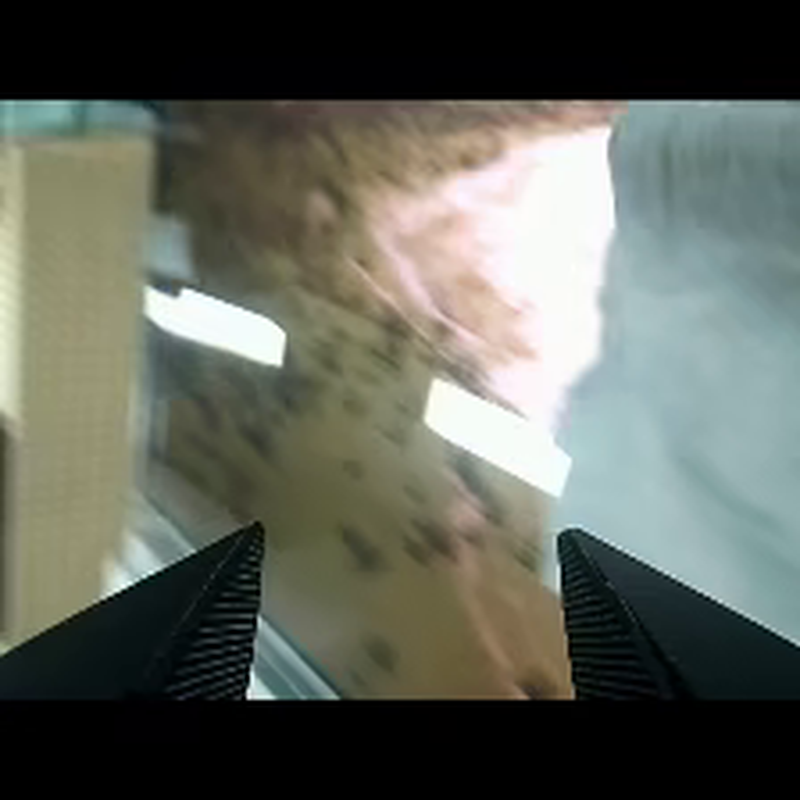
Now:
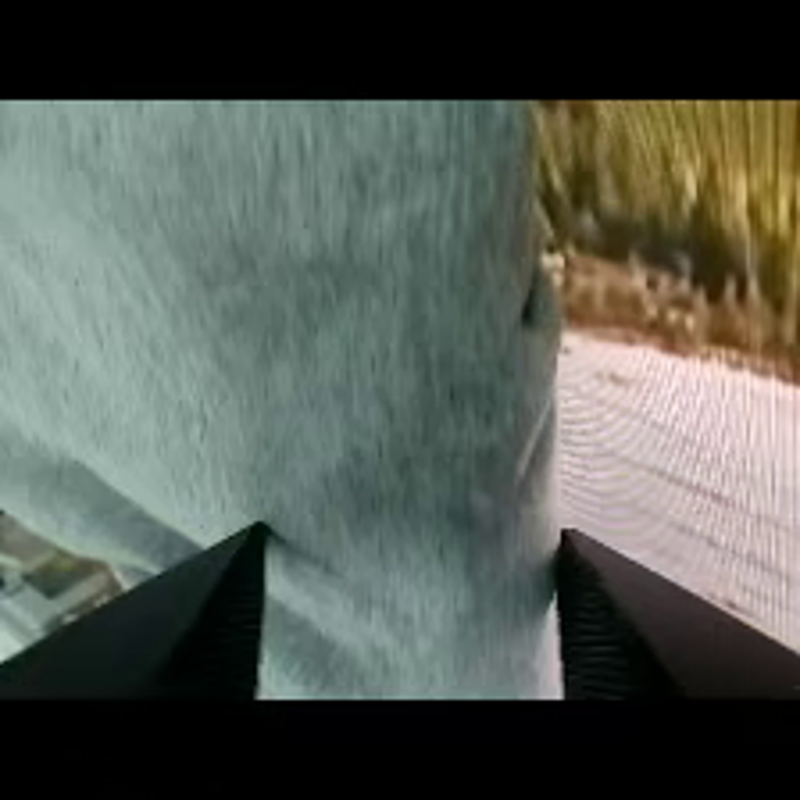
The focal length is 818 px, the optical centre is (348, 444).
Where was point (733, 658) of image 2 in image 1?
on the gripper
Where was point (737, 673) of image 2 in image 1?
on the gripper
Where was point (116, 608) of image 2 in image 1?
on the gripper
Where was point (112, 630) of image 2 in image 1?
on the gripper
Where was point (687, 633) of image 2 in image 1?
on the gripper
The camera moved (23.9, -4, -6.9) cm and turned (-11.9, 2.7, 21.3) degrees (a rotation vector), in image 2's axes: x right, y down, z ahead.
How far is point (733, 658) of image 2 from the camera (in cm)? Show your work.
In image 1: it moves with the camera, so can't triangulate
Estimated depth ~ 11.4 cm
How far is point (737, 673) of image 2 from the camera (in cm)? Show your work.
In image 1: it moves with the camera, so can't triangulate
Estimated depth ~ 11.1 cm
